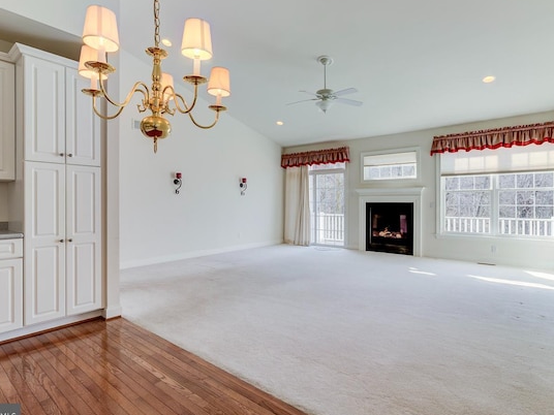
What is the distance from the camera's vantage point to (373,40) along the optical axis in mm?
4076

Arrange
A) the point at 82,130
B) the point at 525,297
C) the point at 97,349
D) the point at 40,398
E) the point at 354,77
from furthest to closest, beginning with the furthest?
the point at 354,77 > the point at 525,297 > the point at 82,130 > the point at 97,349 > the point at 40,398

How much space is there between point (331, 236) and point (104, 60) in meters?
7.00

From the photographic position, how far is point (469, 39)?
3.83m

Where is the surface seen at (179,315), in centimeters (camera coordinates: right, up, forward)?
(-100, -111, 330)

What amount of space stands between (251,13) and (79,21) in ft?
6.31

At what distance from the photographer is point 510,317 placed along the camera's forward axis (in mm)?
3181

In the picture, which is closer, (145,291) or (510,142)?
(145,291)

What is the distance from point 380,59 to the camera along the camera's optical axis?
445 centimetres

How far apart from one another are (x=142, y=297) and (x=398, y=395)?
10.1 feet

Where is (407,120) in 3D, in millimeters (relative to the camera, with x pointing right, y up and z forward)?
(2577, 1716, 6281)

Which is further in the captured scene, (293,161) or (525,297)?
(293,161)

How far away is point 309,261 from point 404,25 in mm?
4096

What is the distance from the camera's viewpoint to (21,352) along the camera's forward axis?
2510 millimetres

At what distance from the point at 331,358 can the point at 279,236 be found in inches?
255

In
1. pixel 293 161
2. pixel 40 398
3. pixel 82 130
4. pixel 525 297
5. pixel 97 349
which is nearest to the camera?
pixel 40 398

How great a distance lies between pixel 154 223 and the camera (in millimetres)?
6034

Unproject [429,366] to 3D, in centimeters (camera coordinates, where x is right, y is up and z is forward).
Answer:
(107, -112, 223)

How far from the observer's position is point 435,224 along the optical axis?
648cm

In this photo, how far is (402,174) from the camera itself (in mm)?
6983

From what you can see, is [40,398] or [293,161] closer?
[40,398]

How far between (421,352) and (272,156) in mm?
6738

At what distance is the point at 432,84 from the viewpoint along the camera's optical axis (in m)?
4.93
